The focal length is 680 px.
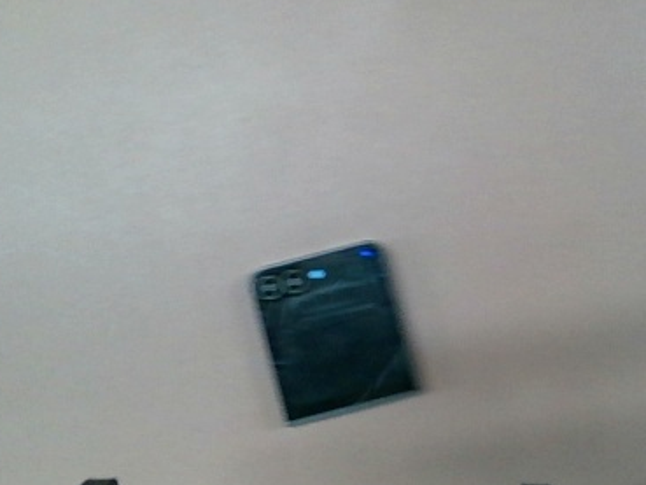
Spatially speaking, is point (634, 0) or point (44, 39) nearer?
point (634, 0)

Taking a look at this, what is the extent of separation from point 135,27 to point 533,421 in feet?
0.973

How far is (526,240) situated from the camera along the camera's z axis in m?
0.351

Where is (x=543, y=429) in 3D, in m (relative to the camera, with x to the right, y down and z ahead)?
(0.118, 0.100, 0.352)

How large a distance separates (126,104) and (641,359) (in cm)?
30.5

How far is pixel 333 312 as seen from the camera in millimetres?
356

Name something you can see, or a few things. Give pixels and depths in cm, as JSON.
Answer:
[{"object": "small squarish black phone", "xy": [337, 330], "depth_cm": 35.6}]

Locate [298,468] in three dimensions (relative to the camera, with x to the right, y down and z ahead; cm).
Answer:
(-1.3, 12.1, 36.3)

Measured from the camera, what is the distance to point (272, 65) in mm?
360

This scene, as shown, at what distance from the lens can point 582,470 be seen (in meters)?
0.350

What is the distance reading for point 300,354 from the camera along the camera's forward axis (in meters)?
0.358

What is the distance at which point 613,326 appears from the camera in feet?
1.140

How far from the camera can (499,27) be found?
350 millimetres

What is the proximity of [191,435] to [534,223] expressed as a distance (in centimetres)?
21.5

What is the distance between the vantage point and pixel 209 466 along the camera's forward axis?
366 millimetres

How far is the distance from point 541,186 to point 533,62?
6.5 cm
